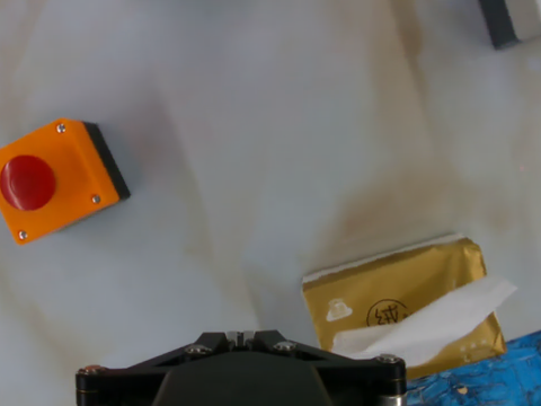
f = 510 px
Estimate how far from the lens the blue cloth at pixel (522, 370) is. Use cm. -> 44.3 centimetres
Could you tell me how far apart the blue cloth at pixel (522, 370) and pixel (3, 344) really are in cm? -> 46.3 centimetres
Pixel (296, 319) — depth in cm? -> 44.9 centimetres
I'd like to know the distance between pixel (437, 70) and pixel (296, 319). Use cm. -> 24.0 centimetres
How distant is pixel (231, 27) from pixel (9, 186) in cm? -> 21.6 centimetres
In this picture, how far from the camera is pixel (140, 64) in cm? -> 43.2 centimetres
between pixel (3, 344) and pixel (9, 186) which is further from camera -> pixel (3, 344)
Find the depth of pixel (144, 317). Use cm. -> 45.5 centimetres
